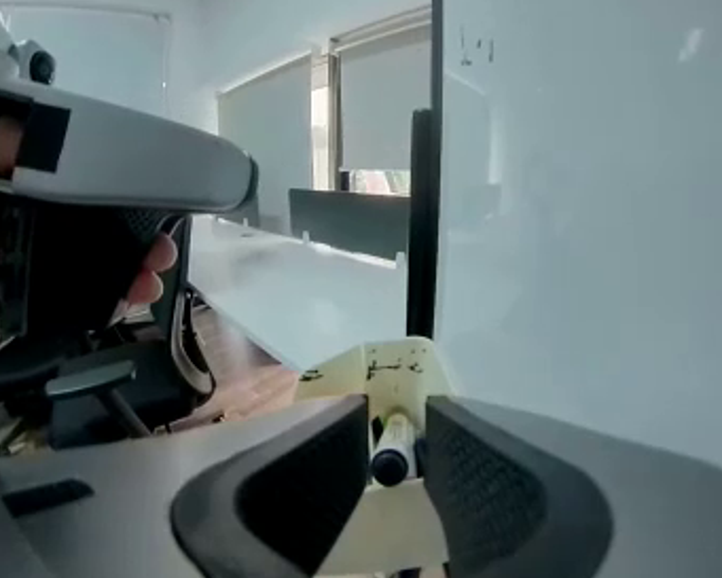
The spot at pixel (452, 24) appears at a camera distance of 14.8 cm.
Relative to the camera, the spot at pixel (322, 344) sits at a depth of 66.4 cm.
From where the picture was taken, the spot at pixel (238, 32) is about 164.6 cm away.
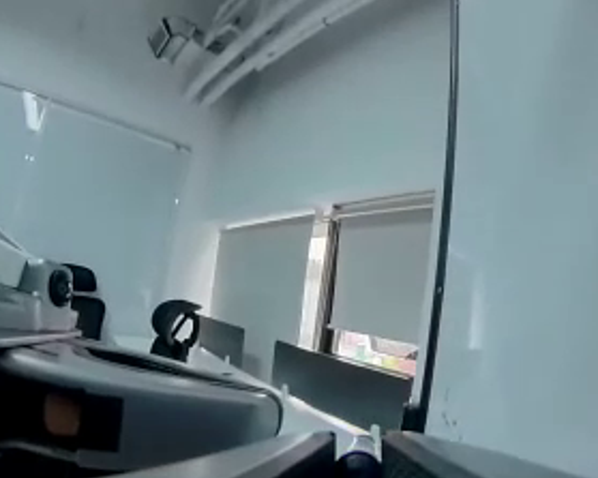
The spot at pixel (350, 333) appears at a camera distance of 157.5 cm.
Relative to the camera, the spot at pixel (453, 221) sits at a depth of 26.6 cm.
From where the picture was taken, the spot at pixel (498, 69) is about 21.3 cm away.
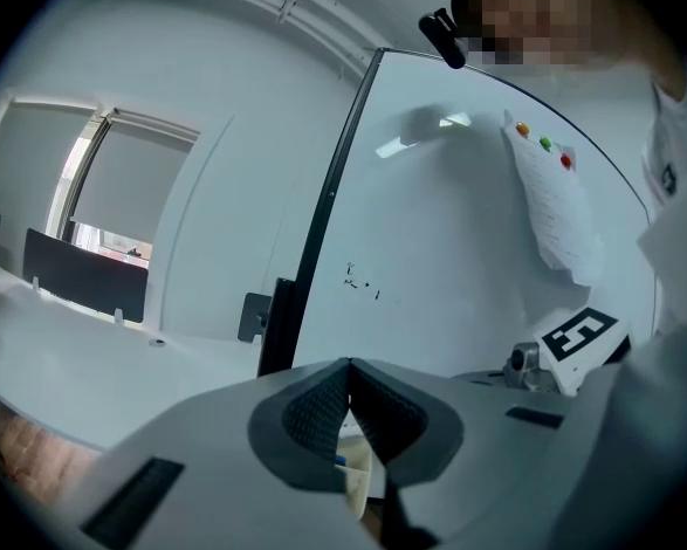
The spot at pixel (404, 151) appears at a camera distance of 20.0 cm.
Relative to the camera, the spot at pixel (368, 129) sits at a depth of 21.0 cm.
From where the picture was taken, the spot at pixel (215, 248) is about 71.3 cm away.
